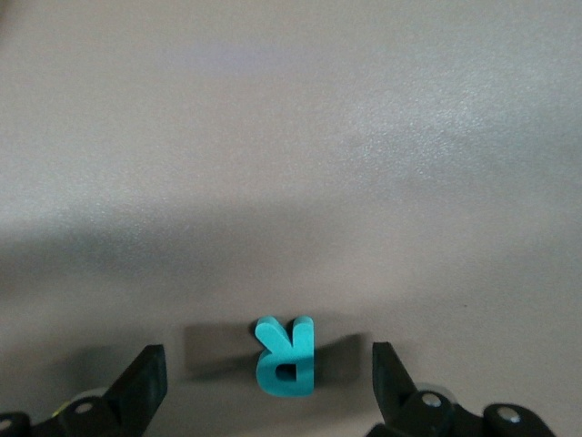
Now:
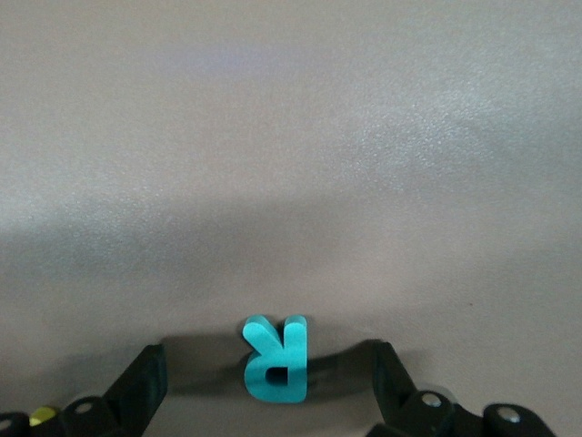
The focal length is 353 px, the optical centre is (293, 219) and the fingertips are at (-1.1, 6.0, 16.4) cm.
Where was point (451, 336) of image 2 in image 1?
[447, 335]
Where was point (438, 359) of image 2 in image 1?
[435, 356]
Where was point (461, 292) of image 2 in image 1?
[456, 295]
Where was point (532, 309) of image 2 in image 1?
[522, 311]
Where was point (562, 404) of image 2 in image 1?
[549, 398]
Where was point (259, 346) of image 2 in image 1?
[270, 345]
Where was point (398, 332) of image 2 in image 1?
[398, 332]
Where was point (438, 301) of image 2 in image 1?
[435, 303]
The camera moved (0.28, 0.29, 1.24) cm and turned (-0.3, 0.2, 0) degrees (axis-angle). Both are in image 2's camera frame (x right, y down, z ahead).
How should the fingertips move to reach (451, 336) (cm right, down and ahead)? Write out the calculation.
Same point in image 1: (447, 335)
Lens distortion: small
With the camera's turn undone = (447, 335) rotated by (0.3, -0.2, 0) degrees = (445, 333)
Parallax in x = 445 - 451 = -6 px, too small to triangulate
Depth by eye ≈ 14.6 cm
Right of the camera = (x - centre x) · depth / focal length = (451 - 293) · 14.6 / 353 = 6.5 cm
Down from the camera = (y - centre y) · depth / focal length = (336 - 219) · 14.6 / 353 = 4.8 cm
From the fingertips = (right, down, depth) - fingertips = (6.5, 4.8, 14.6) - (-1.1, 6.0, 16.4) = (7.6, -1.2, -1.8) cm
Between the fingers? no
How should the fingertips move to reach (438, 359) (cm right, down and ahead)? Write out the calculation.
Same point in image 1: (435, 356)
Lens distortion: small
With the camera's turn undone = (435, 356) rotated by (0.3, -0.2, 0) degrees = (433, 354)
Parallax in x = 433 - 438 = -5 px, too small to triangulate
Depth by eye ≈ 14.7 cm
Right of the camera = (x - centre x) · depth / focal length = (438 - 293) · 14.7 / 353 = 6.0 cm
Down from the camera = (y - centre y) · depth / focal length = (359 - 219) · 14.7 / 353 = 5.8 cm
From the fingertips = (right, down, depth) - fingertips = (6.0, 5.8, 14.7) - (-1.1, 6.0, 16.4) = (7.1, -0.2, -1.7) cm
Between the fingers? no
